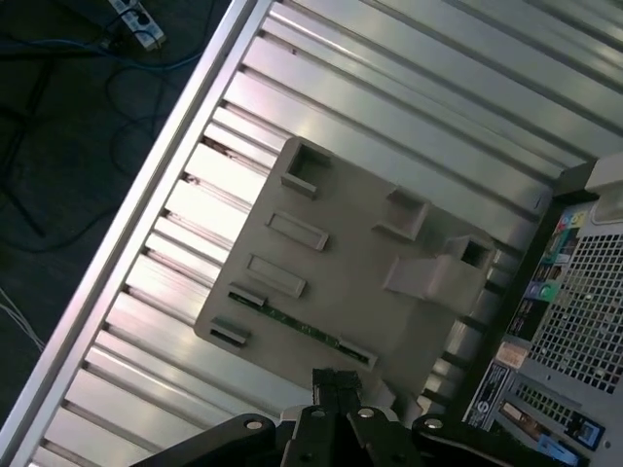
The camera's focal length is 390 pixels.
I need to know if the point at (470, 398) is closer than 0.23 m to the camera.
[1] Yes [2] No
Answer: [2] No
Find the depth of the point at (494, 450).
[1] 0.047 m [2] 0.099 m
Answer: [2] 0.099 m
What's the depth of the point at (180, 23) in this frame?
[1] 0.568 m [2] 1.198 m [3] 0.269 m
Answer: [2] 1.198 m
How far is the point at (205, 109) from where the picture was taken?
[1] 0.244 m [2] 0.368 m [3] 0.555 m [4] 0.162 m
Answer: [2] 0.368 m
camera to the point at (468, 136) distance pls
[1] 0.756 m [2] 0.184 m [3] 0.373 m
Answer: [3] 0.373 m
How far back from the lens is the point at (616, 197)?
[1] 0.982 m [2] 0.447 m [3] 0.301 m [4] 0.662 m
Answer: [3] 0.301 m
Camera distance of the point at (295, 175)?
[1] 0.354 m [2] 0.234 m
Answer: [1] 0.354 m
